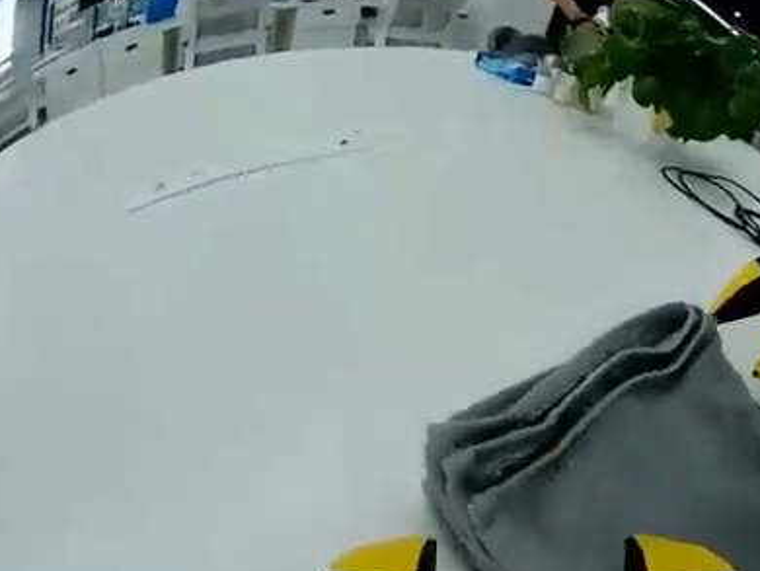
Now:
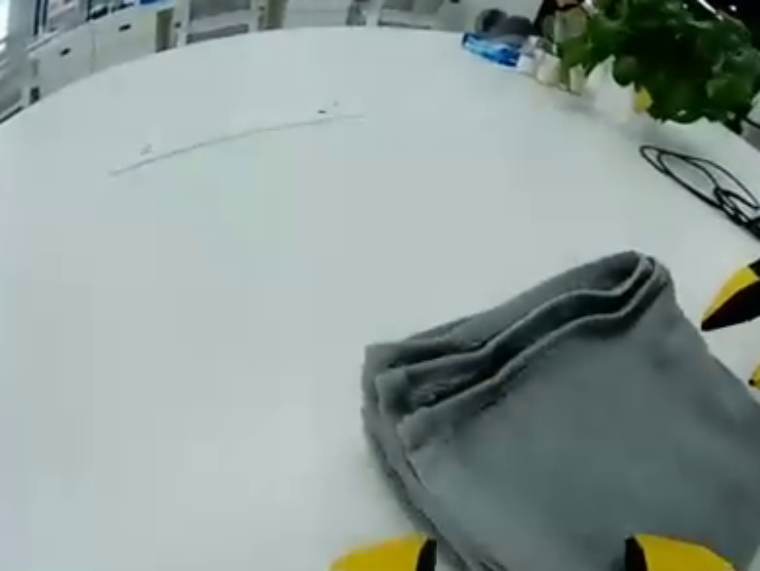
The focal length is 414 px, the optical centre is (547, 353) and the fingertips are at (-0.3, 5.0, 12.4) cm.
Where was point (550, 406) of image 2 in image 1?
[605, 465]
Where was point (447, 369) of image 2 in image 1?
[512, 444]
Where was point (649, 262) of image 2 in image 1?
[697, 314]
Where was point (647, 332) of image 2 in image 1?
[696, 385]
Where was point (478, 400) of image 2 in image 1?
[543, 472]
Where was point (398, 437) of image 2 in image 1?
[468, 516]
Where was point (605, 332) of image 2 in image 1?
[656, 388]
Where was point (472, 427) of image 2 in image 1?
[541, 501]
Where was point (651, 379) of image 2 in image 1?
[700, 430]
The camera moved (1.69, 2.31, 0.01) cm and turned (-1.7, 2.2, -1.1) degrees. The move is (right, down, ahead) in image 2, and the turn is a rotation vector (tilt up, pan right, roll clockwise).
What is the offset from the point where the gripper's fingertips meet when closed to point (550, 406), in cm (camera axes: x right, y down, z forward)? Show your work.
Same point in image 1: (605, 465)
Lens distortion: too large to triangulate
Depth: about 17.3 cm
Right of the camera = (x - centre x) * depth / focal length = (550 - 547) * 17.3 / 414 = 0.1 cm
Down from the camera = (y - centre y) * depth / focal length = (406 - 353) * 17.3 / 414 = 2.2 cm
From the fingertips = (right, down, depth) - fingertips = (0.1, 2.2, 17.3) - (-0.3, 5.0, 12.4) = (0.4, -2.8, 4.9) cm
Between the fingers? no
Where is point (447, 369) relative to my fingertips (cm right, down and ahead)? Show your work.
Same point in image 1: (512, 444)
Lens distortion: small
Without the rotation = (512, 444) rotated by (1.7, -2.2, 1.1) degrees = (495, 431)
Disparity in y = 431 - 369 = 62 px
Pixels from centre = 431 - 353 = 78 px
Depth = (focal length * move down - pixels from centre * move ahead) / disparity = (414 * 2.31 - 78 * 0.01) / 62 = (956.34 - 0.78) / 62 = 955.56 / 62 = 15.4 cm
Right of the camera = (x - centre x) * depth / focal length = (447 - 547) * 15.4 / 414 = -3.7 cm
Down from the camera = (y - centre y) * depth / focal length = (369 - 353) * 15.4 / 414 = 0.6 cm
From the fingertips = (right, down, depth) - fingertips = (-3.7, 0.6, 15.4) - (-0.3, 5.0, 12.4) = (-3.4, -4.4, 3.0) cm
Between the fingers? no
